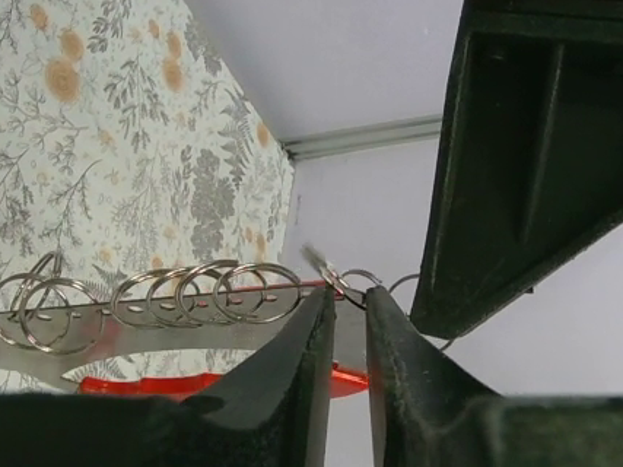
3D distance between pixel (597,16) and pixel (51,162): 0.480 metres
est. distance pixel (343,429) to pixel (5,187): 0.521 metres
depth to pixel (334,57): 0.873 metres
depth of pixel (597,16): 0.119 metres
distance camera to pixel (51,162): 0.505 metres
